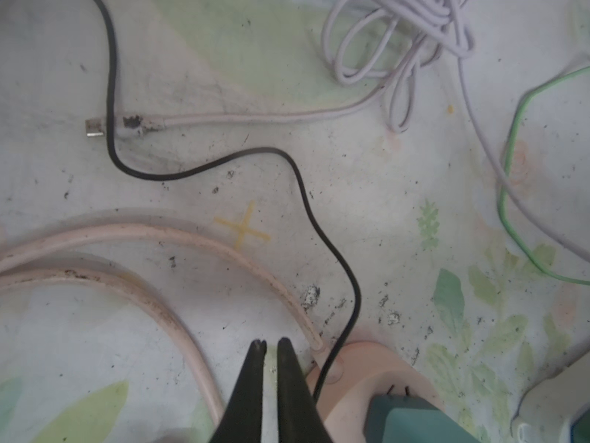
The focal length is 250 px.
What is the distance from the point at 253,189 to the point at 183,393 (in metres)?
0.11

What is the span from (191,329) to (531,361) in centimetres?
30.9

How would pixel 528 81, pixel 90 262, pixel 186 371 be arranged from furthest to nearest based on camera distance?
pixel 528 81, pixel 186 371, pixel 90 262

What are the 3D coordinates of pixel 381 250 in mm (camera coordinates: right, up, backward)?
(59, -19, -179)

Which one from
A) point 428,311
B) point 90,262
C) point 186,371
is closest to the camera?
point 90,262

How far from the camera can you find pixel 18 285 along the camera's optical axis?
0.311 ft

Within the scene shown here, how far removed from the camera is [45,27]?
9.7cm

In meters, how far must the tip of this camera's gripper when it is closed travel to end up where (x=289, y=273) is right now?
0.06

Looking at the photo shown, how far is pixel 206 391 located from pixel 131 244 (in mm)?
84

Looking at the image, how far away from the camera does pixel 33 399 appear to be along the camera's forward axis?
104mm

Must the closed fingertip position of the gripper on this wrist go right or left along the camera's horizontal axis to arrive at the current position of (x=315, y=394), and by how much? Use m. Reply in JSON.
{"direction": "right", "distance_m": 0.021}

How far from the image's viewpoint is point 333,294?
166mm

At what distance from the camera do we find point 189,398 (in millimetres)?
132

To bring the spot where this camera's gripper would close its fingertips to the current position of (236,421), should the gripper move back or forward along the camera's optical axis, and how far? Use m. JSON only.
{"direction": "back", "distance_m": 0.035}

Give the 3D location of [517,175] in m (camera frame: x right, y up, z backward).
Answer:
(0.192, 0.037, -0.234)

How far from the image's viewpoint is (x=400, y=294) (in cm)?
18.8

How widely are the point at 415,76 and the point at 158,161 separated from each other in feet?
0.58

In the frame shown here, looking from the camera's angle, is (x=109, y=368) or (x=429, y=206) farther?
(x=429, y=206)

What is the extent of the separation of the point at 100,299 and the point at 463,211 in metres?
0.25

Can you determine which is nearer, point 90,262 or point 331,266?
point 90,262

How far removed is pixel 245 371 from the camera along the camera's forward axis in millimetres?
76

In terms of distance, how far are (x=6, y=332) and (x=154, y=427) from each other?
0.264 ft

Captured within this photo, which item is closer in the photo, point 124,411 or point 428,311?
point 124,411

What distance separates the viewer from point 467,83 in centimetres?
20.3

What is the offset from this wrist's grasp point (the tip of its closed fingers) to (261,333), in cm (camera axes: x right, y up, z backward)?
(-1.0, -1.3, -5.2)

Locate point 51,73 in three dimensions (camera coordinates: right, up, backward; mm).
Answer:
(-109, 62, -99)

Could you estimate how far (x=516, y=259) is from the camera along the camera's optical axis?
240 millimetres
